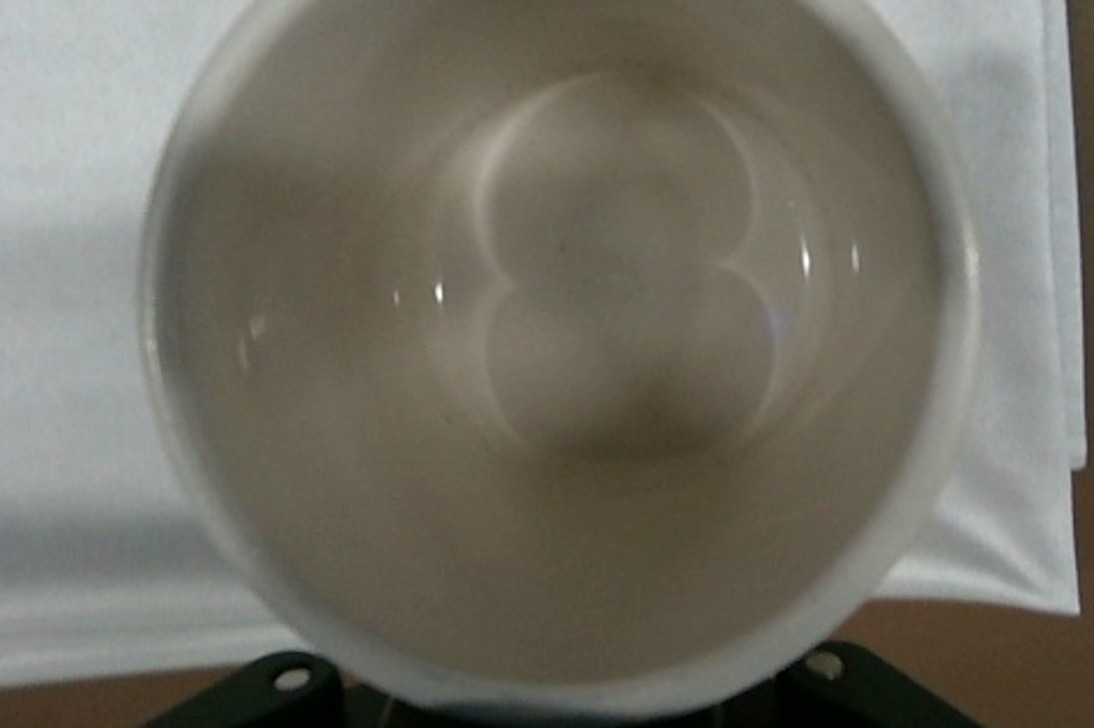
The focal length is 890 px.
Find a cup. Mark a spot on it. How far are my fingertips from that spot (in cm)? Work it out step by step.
Where the fingertips would meet: pixel (577, 584), depth: about 16.4 cm
Cup: pixel (563, 277), depth: about 19.1 cm
Ahead = object depth - fingertip depth = 19.1 - 16.4 = 2.7 cm
Right of the fingertips: about -0.5 cm
Down from the fingertips: about -5.6 cm
Total distance = sqrt(ahead^2 + right^2 + down^2) = sqrt(2.7^2 + (-0.5)^2 + (-5.6)^2) = 6.2 cm
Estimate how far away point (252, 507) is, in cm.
10.8
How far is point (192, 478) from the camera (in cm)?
10.3
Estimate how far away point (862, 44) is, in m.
0.108
